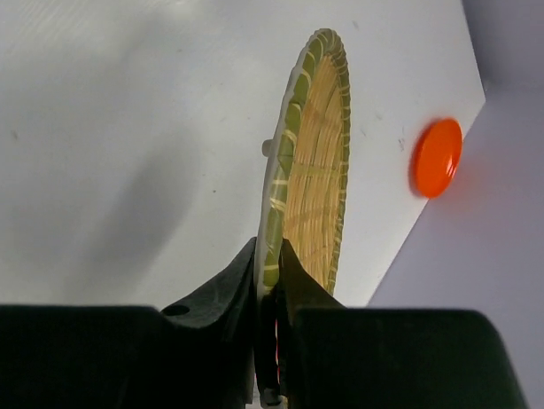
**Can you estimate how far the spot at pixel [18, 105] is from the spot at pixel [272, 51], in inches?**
9

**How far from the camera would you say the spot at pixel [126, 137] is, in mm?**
313

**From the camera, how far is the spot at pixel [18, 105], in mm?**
261

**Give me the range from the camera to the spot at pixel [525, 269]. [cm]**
52

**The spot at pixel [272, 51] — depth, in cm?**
38

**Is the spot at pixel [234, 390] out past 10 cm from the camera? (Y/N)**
N.

